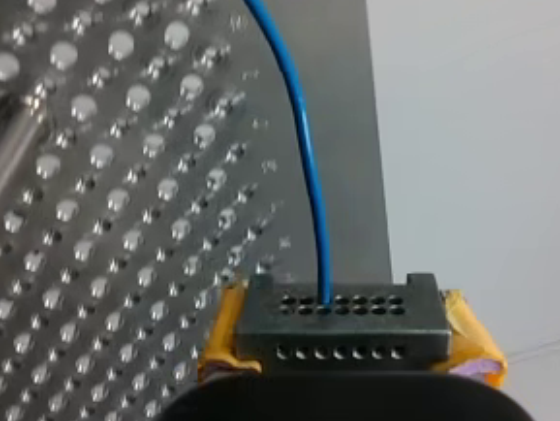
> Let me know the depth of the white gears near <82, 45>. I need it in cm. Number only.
No white gears in view
> Where along the depth axis is point <510, 377>, counting from the camera in cm? Number only.
123.4
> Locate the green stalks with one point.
Not visible
> perforated table visible? (Y/N)
Y
